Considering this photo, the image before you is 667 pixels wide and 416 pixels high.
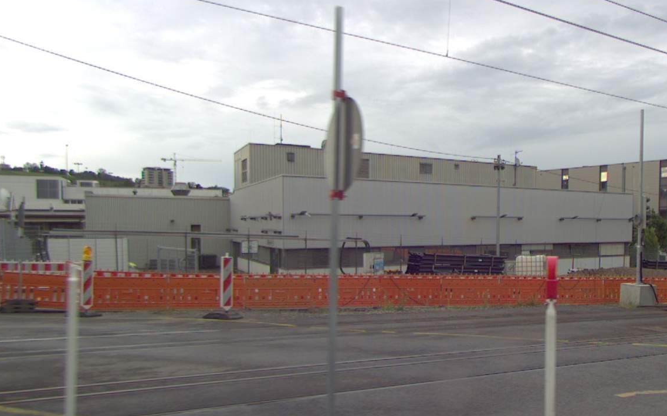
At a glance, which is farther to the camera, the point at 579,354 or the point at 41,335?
the point at 41,335

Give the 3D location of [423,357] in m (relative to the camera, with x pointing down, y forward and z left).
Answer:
(2.00, 7.88, -1.26)

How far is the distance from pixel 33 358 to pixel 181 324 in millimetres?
3352

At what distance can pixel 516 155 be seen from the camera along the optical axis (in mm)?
64383

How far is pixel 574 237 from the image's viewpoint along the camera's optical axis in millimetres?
49581

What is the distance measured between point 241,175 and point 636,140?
38.9 meters

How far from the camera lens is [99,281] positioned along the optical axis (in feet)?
56.3

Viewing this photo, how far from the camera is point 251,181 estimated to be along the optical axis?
150 feet

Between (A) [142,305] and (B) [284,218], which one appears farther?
(B) [284,218]

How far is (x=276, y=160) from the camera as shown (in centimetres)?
5183

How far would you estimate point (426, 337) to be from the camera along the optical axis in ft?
31.2

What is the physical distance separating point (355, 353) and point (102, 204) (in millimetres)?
48885

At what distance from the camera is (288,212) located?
37.4 m

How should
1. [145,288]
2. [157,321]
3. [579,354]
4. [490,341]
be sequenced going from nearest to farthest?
[579,354] → [490,341] → [157,321] → [145,288]

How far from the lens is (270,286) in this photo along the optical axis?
1817 centimetres

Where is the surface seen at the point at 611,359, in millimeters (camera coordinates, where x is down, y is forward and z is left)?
(2062, 7712, -3956)

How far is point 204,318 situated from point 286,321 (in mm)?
1843

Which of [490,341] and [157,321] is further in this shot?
[157,321]

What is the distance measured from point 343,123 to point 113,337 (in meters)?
7.24

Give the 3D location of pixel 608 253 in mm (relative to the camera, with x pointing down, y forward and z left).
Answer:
(4057, 51880, -26016)

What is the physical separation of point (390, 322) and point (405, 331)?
1267 millimetres

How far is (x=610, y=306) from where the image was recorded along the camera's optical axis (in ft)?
49.7

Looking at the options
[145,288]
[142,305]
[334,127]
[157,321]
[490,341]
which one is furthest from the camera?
[145,288]
